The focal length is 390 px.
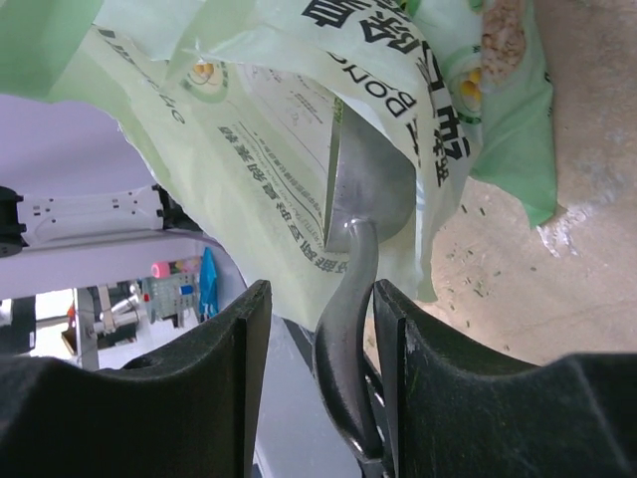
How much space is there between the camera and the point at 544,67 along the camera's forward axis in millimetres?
213

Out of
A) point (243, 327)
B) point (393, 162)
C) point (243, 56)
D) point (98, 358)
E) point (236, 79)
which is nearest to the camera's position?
point (243, 327)

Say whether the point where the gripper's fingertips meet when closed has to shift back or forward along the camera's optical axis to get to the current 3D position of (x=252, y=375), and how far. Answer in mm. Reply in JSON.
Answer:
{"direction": "back", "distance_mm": 44}

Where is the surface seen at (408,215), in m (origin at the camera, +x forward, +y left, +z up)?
(0.178, -0.038, 0.013)

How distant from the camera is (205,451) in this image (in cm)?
7.1

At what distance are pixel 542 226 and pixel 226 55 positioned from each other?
21.0 cm

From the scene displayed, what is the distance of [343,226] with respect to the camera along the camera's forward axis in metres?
0.179

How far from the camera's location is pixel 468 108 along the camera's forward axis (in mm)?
200

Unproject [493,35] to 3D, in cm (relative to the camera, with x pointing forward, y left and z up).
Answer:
(18.7, -8.2, 10.1)

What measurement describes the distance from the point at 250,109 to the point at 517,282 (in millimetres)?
206

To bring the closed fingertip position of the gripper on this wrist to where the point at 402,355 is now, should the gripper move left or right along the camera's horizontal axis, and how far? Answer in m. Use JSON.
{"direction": "right", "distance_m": 0.019}

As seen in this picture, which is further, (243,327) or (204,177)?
(204,177)

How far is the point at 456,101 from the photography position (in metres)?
0.197

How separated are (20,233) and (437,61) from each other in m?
0.617

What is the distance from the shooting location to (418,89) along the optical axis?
14.4cm

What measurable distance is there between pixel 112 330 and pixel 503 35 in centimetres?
161.7

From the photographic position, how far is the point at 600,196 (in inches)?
8.33

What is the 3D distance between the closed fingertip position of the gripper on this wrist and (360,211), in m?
0.043

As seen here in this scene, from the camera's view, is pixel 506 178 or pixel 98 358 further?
pixel 98 358

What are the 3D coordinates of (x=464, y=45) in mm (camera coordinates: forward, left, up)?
(184, -66, 95)

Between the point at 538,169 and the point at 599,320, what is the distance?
0.093 m

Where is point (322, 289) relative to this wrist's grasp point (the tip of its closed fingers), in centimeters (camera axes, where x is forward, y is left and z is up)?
(3.4, 0.0, -0.5)

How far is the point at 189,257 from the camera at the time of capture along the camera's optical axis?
1078 millimetres

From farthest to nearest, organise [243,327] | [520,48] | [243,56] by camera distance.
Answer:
1. [520,48]
2. [243,56]
3. [243,327]

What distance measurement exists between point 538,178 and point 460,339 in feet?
0.595

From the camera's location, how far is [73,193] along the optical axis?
0.883m

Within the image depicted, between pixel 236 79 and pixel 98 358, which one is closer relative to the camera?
pixel 236 79
